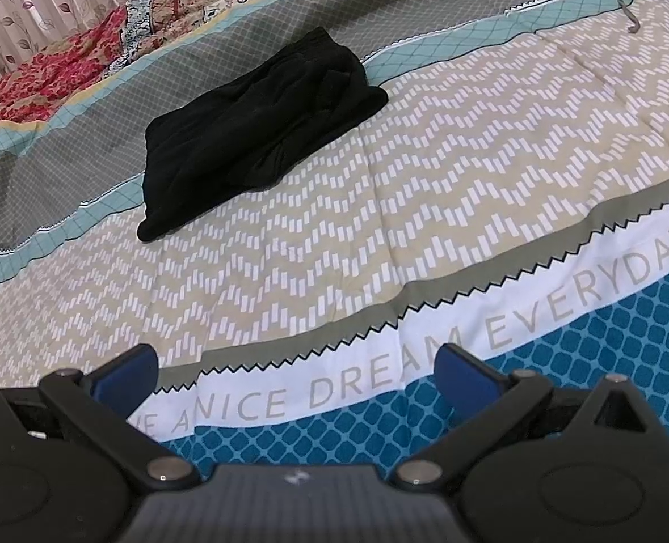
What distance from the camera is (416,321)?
0.225m

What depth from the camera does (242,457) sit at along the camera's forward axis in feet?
0.711

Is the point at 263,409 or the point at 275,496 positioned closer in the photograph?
the point at 275,496

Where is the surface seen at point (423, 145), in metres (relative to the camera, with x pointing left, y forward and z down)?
(-0.073, 0.328, -0.101)

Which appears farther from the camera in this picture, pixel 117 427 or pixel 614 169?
pixel 614 169

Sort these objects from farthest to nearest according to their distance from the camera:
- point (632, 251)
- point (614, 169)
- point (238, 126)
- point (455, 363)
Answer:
point (238, 126) → point (614, 169) → point (632, 251) → point (455, 363)

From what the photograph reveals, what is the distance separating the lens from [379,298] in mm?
254

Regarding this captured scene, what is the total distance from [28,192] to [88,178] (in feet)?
0.598

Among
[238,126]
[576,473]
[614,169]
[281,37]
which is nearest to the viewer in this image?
[576,473]

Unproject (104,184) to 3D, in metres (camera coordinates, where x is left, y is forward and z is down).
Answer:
(0.367, 0.598, -0.138)

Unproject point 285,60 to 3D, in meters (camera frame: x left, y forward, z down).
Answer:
(0.054, 0.450, -0.246)

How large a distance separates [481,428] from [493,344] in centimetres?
14.2

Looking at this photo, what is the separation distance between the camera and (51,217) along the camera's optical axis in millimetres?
627

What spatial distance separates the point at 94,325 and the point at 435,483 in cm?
39.8

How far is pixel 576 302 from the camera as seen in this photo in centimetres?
19.3

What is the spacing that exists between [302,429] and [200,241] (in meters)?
0.232

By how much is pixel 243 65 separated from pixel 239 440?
0.558 metres

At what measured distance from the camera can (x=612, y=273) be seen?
0.618ft

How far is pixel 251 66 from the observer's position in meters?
0.591

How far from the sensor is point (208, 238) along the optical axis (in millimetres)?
387

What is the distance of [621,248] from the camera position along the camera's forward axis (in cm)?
19.2

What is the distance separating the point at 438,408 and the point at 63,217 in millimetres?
672

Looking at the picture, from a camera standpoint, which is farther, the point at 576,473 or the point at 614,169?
the point at 614,169
